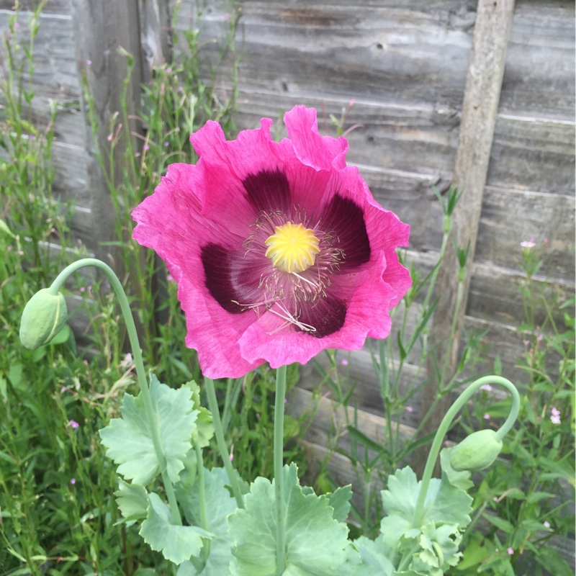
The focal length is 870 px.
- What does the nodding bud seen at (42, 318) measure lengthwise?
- 2.2 centimetres
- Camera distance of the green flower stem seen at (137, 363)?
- 31.8 centimetres
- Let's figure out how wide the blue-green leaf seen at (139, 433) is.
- 4.4 centimetres
